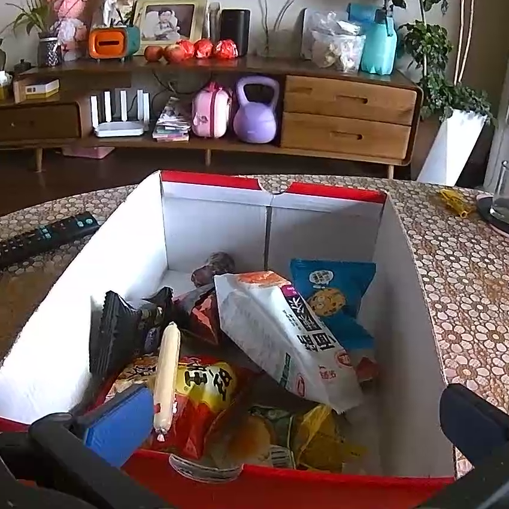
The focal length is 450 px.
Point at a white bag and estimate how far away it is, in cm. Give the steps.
Location: (285, 341)
Endpoints: (259, 366), (317, 317)
Size in the image = sqrt((317 - 259)^2 + (366 - 317)^2) = 76 px
Real size: about 5.0 cm
Depth = focal length * real size / size in the image = 450 * 5.0 / 76 = 29.6 cm
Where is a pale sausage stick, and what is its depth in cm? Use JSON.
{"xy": [168, 367], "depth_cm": 25.5}
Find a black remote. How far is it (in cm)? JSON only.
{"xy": [33, 245], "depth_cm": 42.8}
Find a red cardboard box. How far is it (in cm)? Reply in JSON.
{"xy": [414, 302], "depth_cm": 27.0}
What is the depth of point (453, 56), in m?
1.58
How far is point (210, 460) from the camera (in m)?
0.23
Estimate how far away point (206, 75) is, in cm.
163.0
